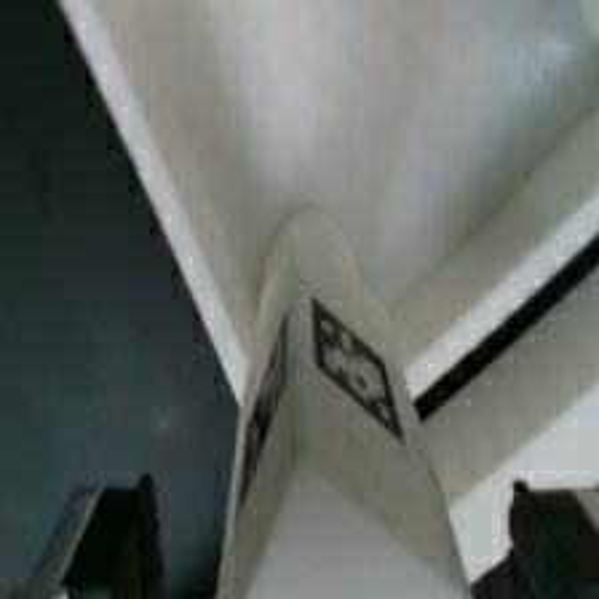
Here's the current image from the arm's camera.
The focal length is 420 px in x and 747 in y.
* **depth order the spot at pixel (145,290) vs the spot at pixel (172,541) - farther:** the spot at pixel (172,541)
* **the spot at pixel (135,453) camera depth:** 16.2 centimetres
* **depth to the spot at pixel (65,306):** 14.8 centimetres
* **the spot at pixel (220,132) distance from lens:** 13.3 centimetres
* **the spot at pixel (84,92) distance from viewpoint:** 13.3 centimetres
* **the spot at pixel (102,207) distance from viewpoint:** 14.1 centimetres
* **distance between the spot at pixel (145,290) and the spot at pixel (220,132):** 4.3 centimetres
